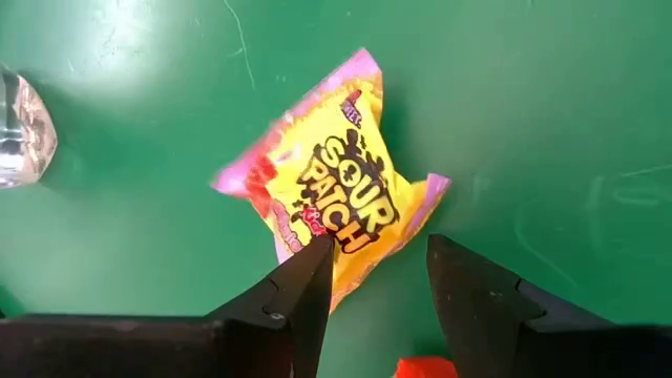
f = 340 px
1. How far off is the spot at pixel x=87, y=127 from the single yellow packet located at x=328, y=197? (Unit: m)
0.170 m or so.
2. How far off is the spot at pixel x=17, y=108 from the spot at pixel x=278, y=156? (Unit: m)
0.193 m or so.
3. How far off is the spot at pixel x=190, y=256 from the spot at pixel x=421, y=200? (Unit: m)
0.115 m or so.
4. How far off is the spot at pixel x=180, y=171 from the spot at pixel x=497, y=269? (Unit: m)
0.145 m or so.
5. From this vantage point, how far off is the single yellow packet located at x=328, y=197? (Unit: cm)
The camera is 10.7 cm from the single yellow packet located at x=328, y=197.
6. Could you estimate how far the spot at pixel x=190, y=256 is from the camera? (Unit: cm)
I'd say 16.1 cm.
